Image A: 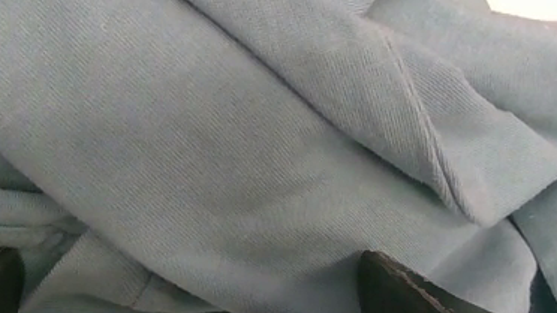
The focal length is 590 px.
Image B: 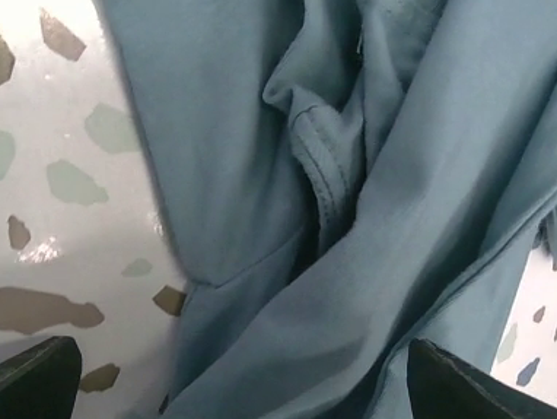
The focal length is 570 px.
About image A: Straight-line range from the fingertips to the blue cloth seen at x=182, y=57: 5 centimeters.
